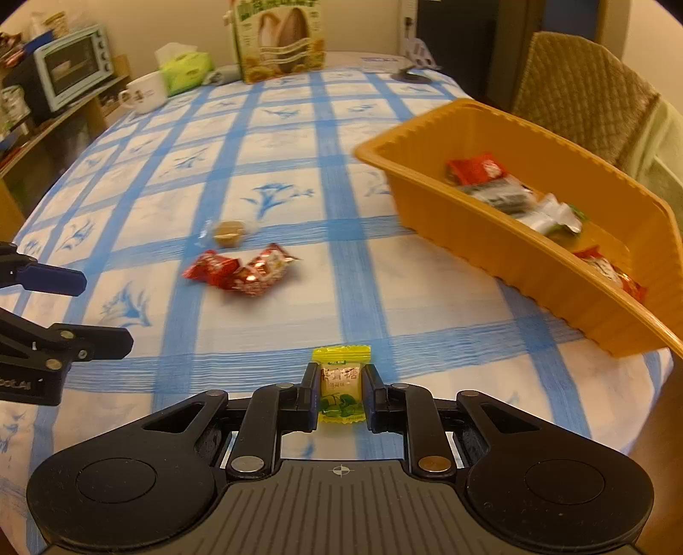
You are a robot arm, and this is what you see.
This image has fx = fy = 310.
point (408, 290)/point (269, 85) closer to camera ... point (408, 290)
